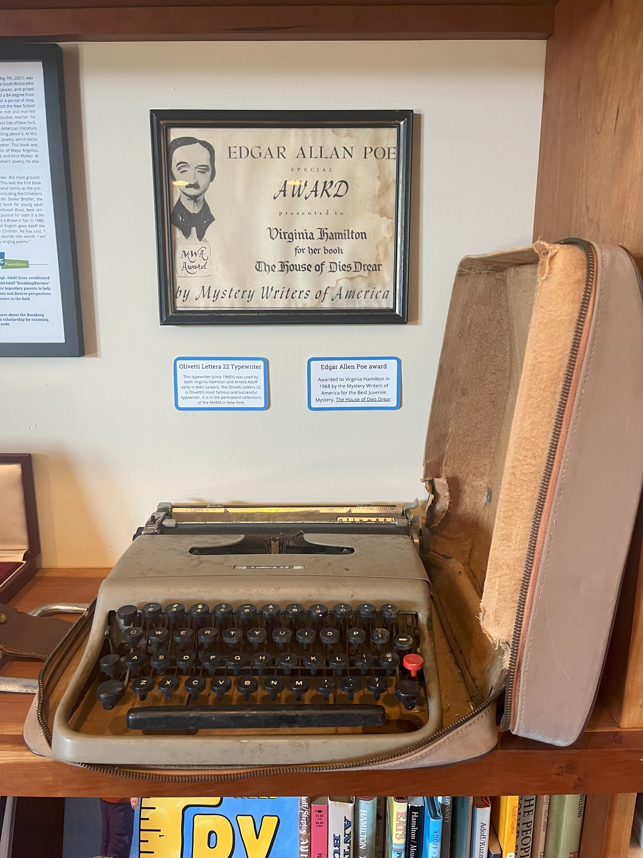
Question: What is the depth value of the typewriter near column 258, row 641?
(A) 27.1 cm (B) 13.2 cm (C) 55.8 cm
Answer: (C)

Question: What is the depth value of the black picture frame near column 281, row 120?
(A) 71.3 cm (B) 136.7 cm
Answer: (A)

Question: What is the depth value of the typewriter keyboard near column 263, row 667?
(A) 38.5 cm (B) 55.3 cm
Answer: (B)

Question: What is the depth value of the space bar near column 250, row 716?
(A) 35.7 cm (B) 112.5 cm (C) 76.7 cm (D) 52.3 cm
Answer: (D)

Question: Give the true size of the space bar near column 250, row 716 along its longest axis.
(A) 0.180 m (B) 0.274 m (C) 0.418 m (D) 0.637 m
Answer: (A)

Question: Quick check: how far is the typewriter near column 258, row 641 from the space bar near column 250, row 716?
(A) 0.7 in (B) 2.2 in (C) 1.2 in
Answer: (B)

